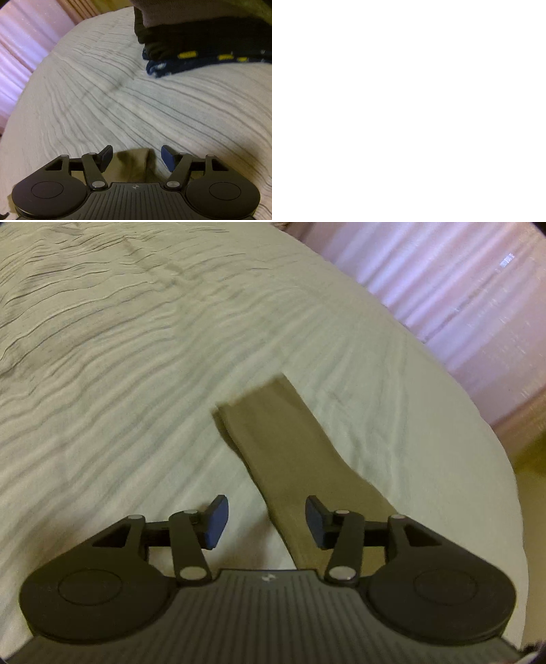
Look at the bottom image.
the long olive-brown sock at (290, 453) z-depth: 7.8 in
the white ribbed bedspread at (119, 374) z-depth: 6.0 in
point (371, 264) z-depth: 42.4 in
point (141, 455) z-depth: 5.4 in
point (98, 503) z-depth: 4.3 in
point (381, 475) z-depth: 9.5 in
